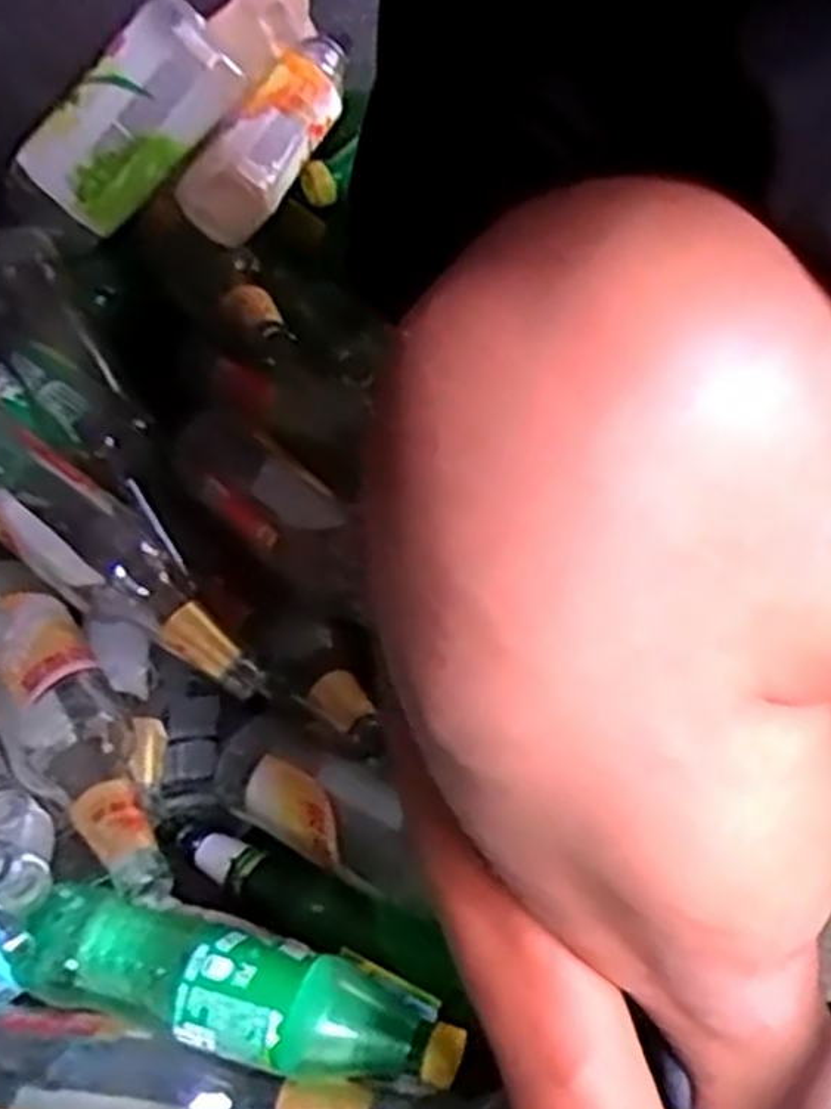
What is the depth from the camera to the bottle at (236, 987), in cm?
56.8
